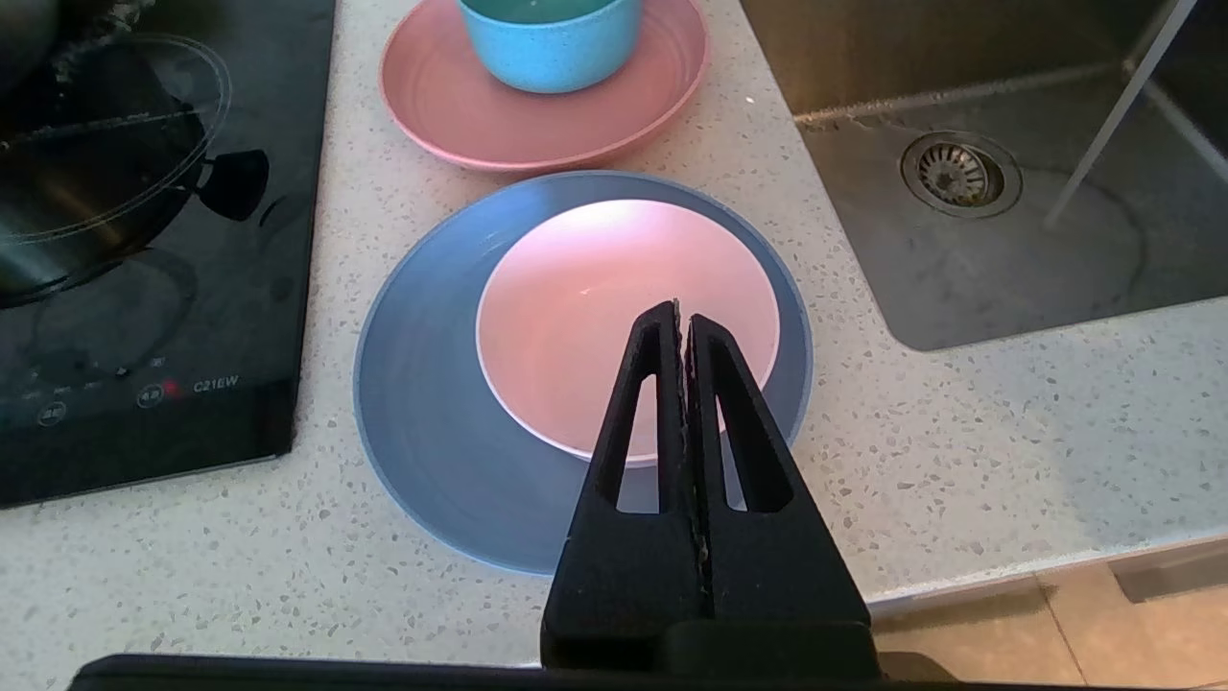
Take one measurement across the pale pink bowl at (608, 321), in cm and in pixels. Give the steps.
Real span ≈ 11.9 cm
Endpoints: (484, 373), (756, 261)
Span in the image = √((756 - 484)² + (373 - 261)²) = 294 px
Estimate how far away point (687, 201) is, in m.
0.30
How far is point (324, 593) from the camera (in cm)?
25.2
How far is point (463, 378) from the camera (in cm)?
28.5
